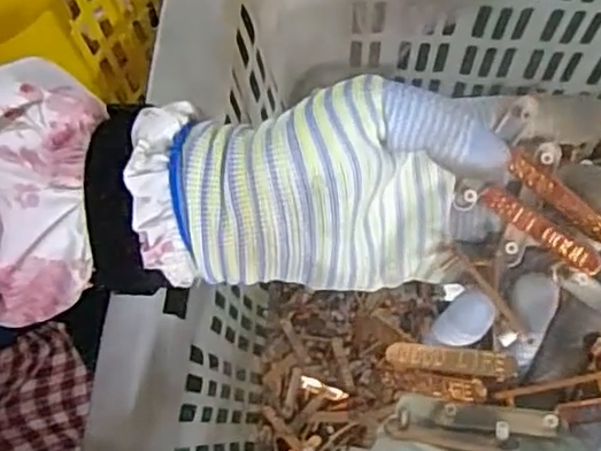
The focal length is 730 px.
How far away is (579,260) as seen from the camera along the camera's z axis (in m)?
0.31

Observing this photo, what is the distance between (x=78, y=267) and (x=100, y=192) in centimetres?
3.3

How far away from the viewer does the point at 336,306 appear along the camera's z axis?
75.5 centimetres

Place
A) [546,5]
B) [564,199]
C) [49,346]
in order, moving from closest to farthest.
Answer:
1. [564,199]
2. [49,346]
3. [546,5]

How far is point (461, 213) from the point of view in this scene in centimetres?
32.6

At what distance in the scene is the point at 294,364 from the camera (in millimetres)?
741

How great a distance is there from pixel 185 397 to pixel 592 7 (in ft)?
1.58

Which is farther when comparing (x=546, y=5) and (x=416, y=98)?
(x=546, y=5)

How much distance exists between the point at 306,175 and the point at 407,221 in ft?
0.20

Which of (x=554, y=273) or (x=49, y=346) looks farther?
(x=49, y=346)

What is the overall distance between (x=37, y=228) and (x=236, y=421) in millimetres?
395

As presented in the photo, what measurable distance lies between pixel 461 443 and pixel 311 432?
449 mm

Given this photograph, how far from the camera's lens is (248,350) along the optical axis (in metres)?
0.71

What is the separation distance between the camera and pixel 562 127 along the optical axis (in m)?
0.32

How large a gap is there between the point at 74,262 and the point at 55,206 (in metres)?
0.03

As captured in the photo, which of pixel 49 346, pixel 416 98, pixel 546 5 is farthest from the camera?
pixel 546 5

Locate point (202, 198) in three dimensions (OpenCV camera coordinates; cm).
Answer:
(-4.0, -1.1, 30.2)

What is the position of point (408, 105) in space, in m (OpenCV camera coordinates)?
(0.041, -0.046, 0.279)

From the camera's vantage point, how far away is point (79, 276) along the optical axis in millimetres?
314

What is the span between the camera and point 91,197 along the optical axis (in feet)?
1.02

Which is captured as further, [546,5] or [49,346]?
[546,5]

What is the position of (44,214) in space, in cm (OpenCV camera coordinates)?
(-10.3, -0.4, 29.8)

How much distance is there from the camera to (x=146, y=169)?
29.4 cm
